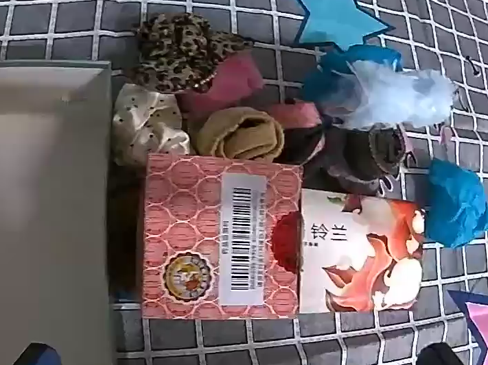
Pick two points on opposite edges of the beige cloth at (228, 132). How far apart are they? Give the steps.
Actual span: about 6.0 cm
Edges: (198, 130), (283, 136)
Apparent span = sqrt((283 - 198)^2 + (136 - 130)^2) = 85 px
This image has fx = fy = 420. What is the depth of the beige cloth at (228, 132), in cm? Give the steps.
Depth = focal length * actual span / apparent span = 420 * 6.0 / 85 = 29.6 cm
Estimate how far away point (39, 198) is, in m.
0.32
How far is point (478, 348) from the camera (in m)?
0.43
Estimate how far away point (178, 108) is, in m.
0.29
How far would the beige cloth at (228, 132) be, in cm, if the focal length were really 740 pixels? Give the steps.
Depth = focal length * actual span / apparent span = 740 * 6.0 / 85 = 52.2 cm
